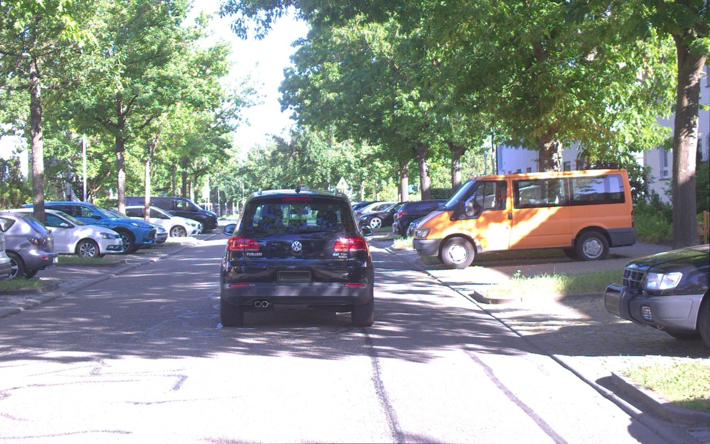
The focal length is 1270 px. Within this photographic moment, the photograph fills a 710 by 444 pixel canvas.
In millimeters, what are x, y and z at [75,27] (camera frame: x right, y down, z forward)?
(-6091, -4141, 27857)

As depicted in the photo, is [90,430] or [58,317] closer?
[90,430]

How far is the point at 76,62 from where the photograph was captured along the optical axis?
29.3 metres

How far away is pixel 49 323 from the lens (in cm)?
1635

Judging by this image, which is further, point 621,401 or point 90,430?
point 621,401

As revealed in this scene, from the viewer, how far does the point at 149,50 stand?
34.6 metres

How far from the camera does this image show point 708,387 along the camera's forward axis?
371 inches

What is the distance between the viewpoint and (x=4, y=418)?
29.6 ft

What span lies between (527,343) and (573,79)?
1532 centimetres

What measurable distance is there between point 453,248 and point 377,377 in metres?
16.9

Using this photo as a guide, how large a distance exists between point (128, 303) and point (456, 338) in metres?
6.86

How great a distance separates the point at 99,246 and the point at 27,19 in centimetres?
800

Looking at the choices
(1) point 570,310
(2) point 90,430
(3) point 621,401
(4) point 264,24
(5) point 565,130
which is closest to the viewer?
(2) point 90,430

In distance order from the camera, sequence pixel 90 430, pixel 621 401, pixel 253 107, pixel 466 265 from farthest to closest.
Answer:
1. pixel 253 107
2. pixel 466 265
3. pixel 621 401
4. pixel 90 430

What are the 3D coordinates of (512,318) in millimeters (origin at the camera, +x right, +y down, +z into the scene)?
(2038, 1280, 16167)

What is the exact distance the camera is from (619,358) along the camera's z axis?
12.0m

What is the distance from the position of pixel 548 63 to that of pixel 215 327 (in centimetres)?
1562

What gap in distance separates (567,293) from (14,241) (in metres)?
9.26

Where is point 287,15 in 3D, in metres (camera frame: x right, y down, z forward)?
(-1.56, -4.84, 30.54)

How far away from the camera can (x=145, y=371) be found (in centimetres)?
1131

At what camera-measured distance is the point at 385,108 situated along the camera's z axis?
58.9 meters

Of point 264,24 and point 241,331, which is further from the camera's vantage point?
point 264,24

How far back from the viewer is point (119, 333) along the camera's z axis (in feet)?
48.3
